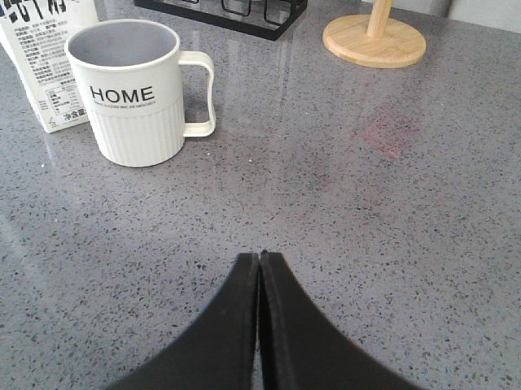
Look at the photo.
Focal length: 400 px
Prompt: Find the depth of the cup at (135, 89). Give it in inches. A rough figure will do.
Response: 12 in

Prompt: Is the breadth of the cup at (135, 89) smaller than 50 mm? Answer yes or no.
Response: no

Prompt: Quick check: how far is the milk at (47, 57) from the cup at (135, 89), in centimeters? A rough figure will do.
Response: 9 cm

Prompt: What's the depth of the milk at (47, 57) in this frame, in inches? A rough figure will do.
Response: 13 in

